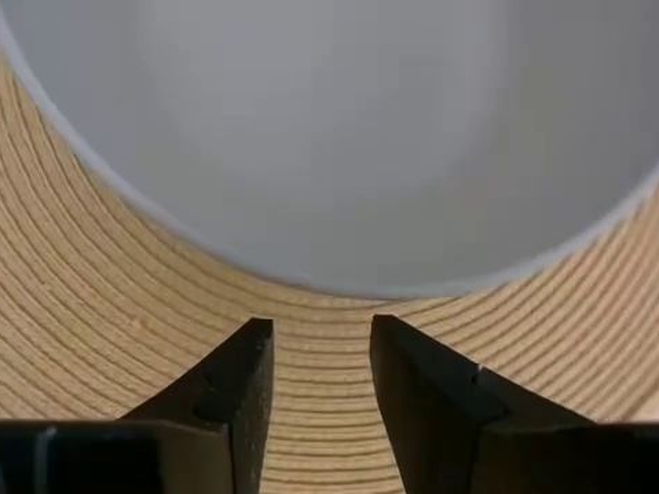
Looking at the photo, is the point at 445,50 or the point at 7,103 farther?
the point at 445,50

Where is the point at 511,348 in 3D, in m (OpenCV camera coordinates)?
(0.067, 0.038, 0.173)

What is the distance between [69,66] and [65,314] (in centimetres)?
7.6

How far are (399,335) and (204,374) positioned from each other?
0.04m

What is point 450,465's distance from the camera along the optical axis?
0.234 feet

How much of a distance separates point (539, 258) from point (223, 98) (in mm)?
108

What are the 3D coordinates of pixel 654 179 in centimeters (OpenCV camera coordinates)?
(7.3, -1.5, 10.7)

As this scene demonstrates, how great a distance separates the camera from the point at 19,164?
0.13 m

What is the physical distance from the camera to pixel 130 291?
0.14 m

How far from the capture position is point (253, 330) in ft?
0.30

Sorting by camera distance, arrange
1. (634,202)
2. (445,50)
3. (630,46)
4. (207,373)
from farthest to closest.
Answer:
(445,50) > (630,46) > (634,202) > (207,373)

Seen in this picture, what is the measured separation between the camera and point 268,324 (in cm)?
9.7

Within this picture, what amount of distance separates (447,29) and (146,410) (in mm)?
166

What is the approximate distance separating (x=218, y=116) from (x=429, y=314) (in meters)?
0.10

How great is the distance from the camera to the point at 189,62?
146mm

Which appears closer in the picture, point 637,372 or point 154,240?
point 154,240

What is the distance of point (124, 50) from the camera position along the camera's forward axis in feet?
0.46

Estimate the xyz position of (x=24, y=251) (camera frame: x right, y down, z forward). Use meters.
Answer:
(-0.097, 0.001, 0.131)

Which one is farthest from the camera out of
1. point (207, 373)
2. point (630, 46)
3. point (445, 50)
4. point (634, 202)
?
point (445, 50)

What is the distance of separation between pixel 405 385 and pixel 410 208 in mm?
80

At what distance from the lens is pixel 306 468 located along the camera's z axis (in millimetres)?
152

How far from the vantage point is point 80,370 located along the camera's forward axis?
13.4 cm

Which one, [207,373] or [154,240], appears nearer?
[207,373]
